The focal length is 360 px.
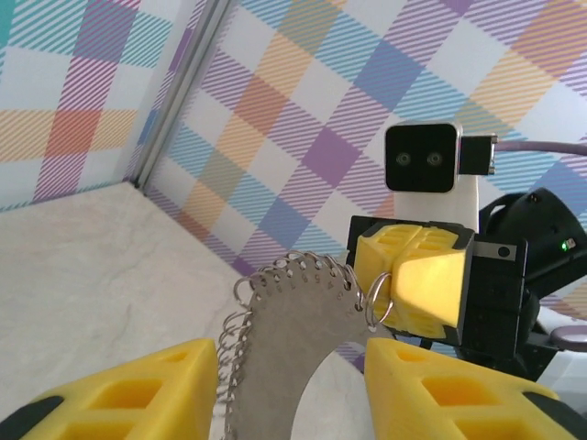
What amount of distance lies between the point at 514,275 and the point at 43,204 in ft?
2.246

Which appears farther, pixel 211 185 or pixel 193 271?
pixel 211 185

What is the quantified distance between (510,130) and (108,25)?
25.56 inches

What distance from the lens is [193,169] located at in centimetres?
81.3

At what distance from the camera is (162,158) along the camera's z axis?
0.828m

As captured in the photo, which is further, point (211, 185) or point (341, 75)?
point (211, 185)

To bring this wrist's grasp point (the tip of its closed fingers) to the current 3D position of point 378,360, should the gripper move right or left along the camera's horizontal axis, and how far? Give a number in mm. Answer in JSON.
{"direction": "right", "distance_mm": 19}

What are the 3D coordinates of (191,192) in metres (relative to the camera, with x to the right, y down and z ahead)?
(-0.224, -0.065, 0.833)

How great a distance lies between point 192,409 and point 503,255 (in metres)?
0.196

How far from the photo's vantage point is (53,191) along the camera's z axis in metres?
0.647

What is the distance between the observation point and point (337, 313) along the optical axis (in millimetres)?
151

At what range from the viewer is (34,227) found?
22.12 inches

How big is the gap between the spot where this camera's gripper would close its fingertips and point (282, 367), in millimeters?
70

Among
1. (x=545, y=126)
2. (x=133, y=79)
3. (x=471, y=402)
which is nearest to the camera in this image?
(x=471, y=402)

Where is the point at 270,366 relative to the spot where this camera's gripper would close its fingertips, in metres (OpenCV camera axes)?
(-0.009, 0.029, 0.065)

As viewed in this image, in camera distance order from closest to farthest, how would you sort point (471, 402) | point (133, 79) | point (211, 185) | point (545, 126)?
point (471, 402) < point (545, 126) < point (133, 79) < point (211, 185)

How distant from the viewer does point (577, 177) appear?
576 mm

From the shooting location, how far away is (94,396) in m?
0.064

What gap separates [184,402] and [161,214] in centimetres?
75.1

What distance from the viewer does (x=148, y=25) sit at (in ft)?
1.922

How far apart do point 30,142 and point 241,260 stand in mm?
461

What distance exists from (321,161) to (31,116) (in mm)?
480

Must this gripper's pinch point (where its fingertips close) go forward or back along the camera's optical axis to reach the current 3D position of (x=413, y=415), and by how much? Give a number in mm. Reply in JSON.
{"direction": "back", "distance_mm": 33}

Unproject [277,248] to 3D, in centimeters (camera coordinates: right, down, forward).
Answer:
(-2.4, 6.1, 79.7)

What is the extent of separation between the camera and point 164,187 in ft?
2.795

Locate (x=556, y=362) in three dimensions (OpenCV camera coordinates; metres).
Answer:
(0.211, 0.112, 0.281)
